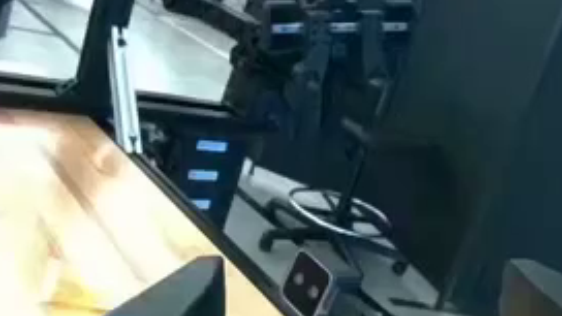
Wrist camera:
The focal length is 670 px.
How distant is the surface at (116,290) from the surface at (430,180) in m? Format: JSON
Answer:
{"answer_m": 2.3}
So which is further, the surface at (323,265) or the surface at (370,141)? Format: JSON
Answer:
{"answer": "surface at (370,141)"}
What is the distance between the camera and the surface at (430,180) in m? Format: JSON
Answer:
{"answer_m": 2.6}
